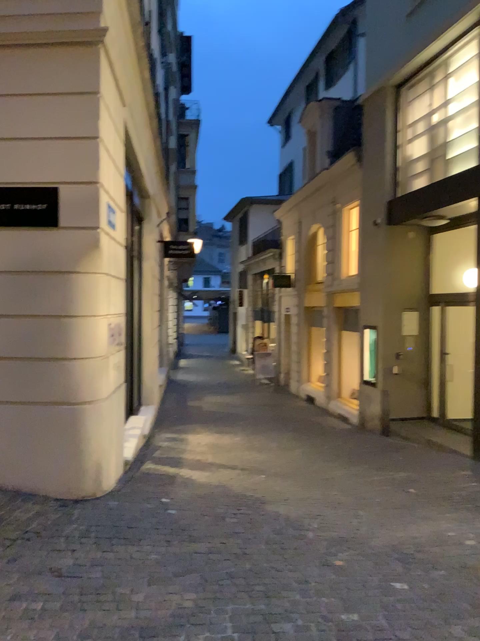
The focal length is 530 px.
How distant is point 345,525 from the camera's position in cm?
434

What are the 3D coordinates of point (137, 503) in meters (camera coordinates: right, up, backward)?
(-0.84, -1.57, -4.39)

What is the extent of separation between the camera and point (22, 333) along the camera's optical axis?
182 inches

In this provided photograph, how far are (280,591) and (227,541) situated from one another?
0.81 meters

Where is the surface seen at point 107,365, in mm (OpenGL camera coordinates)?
(-1180, -467, -4750)

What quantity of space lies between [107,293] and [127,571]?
2.32m

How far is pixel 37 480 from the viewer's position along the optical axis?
4.60 metres

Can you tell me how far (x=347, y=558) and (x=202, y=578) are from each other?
1.04 metres

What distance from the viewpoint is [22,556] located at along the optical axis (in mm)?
3387

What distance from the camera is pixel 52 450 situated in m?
4.60

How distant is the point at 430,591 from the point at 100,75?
459 centimetres

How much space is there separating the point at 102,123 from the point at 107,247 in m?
1.07

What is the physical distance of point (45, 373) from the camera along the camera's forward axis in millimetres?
4609

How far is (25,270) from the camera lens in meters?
4.61

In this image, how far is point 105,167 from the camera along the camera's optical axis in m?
4.56

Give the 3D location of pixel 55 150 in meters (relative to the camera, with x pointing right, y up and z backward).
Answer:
(-1.59, 1.40, -4.56)

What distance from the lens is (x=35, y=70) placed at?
455 cm
